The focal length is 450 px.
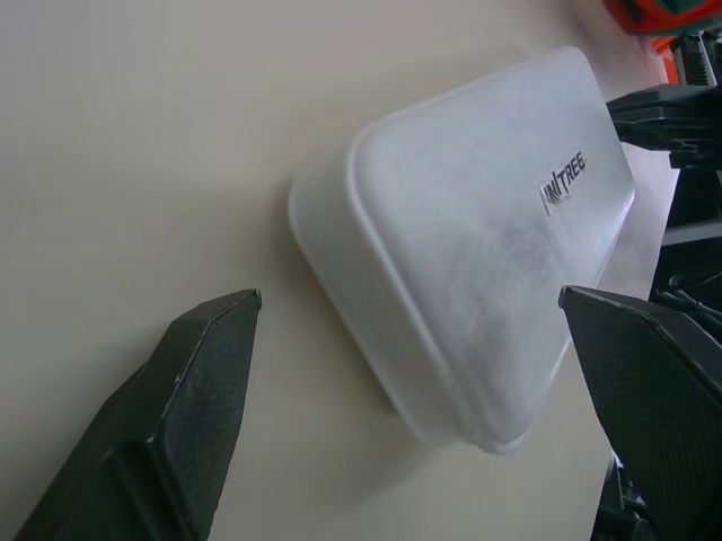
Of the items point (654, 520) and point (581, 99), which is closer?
point (654, 520)

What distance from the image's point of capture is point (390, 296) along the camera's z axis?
9.1 cm

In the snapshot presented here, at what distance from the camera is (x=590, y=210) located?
0.539 ft

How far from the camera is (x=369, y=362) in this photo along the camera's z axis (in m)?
0.114

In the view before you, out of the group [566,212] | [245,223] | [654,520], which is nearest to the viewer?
[654,520]

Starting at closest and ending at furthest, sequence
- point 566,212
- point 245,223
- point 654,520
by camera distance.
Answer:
point 654,520 → point 245,223 → point 566,212

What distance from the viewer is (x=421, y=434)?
0.369 ft

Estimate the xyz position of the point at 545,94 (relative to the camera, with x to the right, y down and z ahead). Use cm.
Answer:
(6.7, -6.5, 16.1)

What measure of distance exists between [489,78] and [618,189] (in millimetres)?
103

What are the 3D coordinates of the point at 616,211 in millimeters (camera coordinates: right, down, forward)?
(110, -26, 190)

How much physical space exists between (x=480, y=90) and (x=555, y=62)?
7.6 cm

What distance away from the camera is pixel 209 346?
71mm

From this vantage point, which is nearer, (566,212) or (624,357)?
(624,357)

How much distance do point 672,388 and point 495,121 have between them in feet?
0.290

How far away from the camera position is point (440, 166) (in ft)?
0.340

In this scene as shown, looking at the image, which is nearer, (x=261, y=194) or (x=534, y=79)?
(x=261, y=194)

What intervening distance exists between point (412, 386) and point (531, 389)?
32 millimetres

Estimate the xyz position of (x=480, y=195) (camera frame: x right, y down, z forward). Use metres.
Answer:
(0.030, -0.020, 0.113)

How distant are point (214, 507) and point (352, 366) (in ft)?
0.173

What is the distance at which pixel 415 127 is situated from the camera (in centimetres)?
10.1

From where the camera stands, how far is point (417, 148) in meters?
0.100

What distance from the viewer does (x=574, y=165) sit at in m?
0.163

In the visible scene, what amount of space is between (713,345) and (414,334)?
5.0 cm
